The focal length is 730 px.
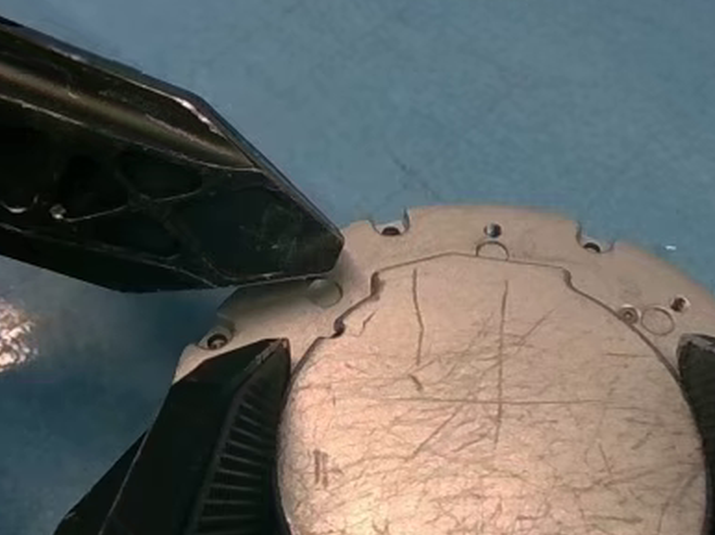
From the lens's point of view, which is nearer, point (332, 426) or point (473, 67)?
point (332, 426)

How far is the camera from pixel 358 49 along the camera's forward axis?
0.22m

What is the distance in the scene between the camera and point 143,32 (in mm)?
213

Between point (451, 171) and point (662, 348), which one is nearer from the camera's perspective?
point (662, 348)

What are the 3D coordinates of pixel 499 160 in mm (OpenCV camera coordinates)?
(37, -28, 191)

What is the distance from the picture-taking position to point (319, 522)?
8.5cm

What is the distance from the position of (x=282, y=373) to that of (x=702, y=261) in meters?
0.12

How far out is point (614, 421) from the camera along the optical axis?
3.64 inches

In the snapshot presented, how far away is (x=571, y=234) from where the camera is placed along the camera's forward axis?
119 mm

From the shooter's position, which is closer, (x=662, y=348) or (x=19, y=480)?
(x=662, y=348)

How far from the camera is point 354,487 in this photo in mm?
88

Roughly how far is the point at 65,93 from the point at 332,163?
10.1 cm

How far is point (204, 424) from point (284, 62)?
6.02 inches

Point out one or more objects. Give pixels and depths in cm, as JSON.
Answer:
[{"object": "lid", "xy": [495, 482], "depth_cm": 8.7}]

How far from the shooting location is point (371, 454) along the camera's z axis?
0.09 m

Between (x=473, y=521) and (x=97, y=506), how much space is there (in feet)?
0.14

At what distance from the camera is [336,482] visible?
8.8 cm

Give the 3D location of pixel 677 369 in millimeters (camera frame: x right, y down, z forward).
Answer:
(44, 14, 99)
